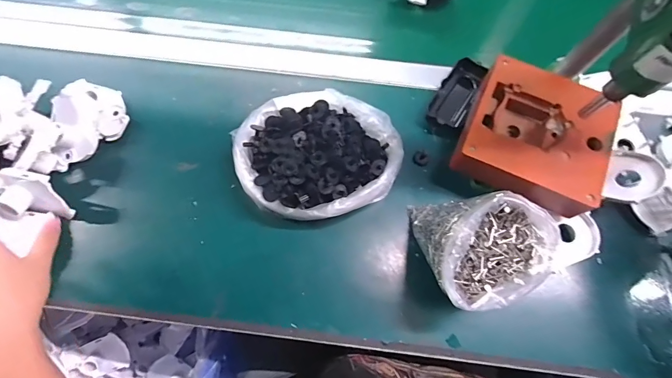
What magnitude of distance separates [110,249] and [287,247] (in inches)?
8.25

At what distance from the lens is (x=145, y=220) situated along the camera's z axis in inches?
16.83

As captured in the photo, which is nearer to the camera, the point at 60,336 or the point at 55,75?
the point at 55,75

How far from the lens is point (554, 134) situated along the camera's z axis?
43.8 cm

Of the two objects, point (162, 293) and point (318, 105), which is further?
point (318, 105)

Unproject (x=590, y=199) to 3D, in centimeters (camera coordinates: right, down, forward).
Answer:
(26.4, 1.2, 39.8)

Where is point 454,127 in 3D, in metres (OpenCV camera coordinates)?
(0.152, -0.080, 0.486)

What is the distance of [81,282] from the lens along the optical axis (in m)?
0.388

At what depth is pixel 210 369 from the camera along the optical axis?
20.18 inches

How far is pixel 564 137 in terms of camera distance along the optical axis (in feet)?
1.413

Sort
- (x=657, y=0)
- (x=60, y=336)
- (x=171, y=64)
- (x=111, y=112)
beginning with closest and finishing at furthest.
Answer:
(x=657, y=0)
(x=111, y=112)
(x=171, y=64)
(x=60, y=336)

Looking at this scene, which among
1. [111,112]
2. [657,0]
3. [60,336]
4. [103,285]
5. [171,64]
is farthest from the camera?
[60,336]

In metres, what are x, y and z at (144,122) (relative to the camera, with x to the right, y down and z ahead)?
(-0.254, -0.088, 0.469)

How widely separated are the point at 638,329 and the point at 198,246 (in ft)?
1.663

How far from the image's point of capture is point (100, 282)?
1.287 feet

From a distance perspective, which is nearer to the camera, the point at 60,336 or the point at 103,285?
the point at 103,285

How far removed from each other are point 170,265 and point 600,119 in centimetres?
50.7

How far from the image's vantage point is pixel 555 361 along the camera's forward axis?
40.9 cm

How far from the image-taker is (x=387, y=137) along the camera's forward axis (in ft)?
1.519

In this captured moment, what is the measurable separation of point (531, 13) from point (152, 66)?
1038 mm

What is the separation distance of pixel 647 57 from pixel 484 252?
199mm

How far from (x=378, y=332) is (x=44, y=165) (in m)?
0.446

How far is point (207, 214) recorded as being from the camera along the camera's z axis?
1.433 ft
